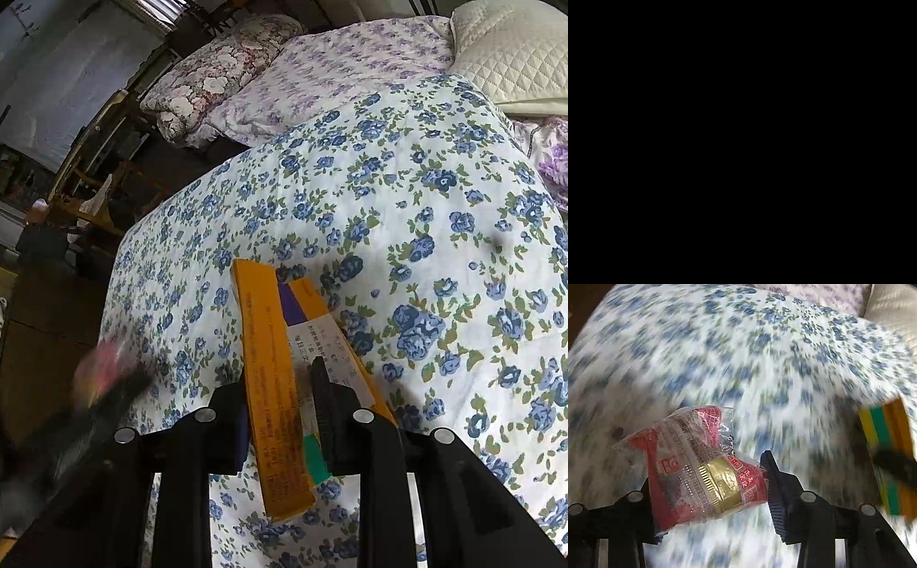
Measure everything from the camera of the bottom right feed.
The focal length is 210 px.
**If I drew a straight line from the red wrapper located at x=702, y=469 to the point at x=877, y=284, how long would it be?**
39.9 inches

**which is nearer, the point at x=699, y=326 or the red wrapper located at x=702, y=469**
the red wrapper located at x=702, y=469

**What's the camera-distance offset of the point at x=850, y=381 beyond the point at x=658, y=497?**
5.3 inches

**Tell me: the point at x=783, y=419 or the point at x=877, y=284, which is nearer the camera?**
the point at x=783, y=419

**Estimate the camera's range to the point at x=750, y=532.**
5.4 inches

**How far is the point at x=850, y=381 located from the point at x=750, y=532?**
7.0 inches

